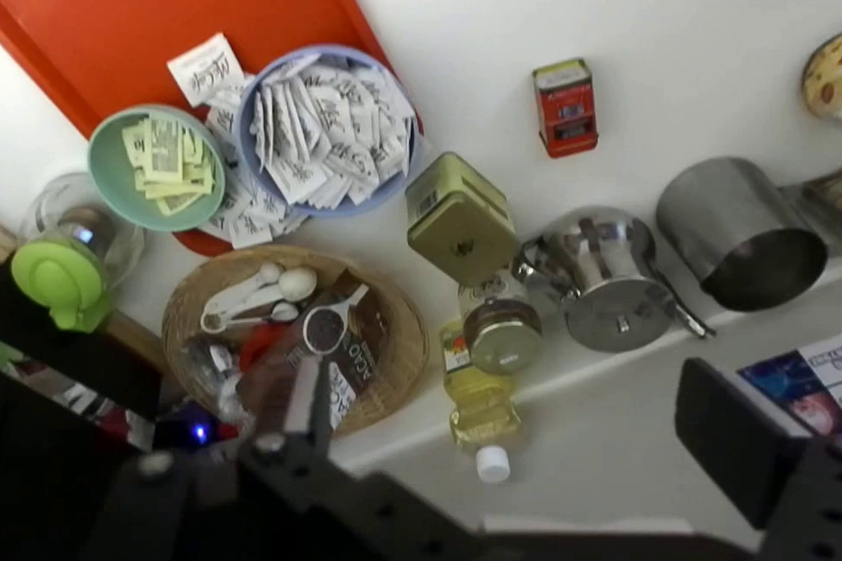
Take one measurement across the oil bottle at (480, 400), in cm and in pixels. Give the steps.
Real size ~ 5.8 cm
Edges: (455, 405), (511, 395)
Size in pixels = sqrt((511 - 455)**2 + (405 - 395)**2) = 57 px
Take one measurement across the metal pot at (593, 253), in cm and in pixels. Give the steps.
Real size ~ 14.7 cm
Edges: (561, 219), (641, 347)
Size in pixels = sqrt((641 - 561)**2 + (347 - 219)**2) = 151 px
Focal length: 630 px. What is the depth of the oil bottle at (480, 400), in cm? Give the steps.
Depth = focal length * real size / size in pixels = 630 * 5.8 / 57 = 64.1 cm
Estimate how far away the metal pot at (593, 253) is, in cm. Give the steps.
Depth = focal length * real size / size in pixels = 630 * 14.7 / 151 = 61.3 cm
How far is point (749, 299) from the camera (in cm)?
55.1
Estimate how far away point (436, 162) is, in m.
0.601
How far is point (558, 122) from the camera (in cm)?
53.2
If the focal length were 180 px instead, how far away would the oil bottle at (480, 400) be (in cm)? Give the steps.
Depth = focal length * real size / size in pixels = 180 * 5.8 / 57 = 18.3 cm
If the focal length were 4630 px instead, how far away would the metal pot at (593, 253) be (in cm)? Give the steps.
Depth = focal length * real size / size in pixels = 4630 * 14.7 / 151 = 450.7 cm
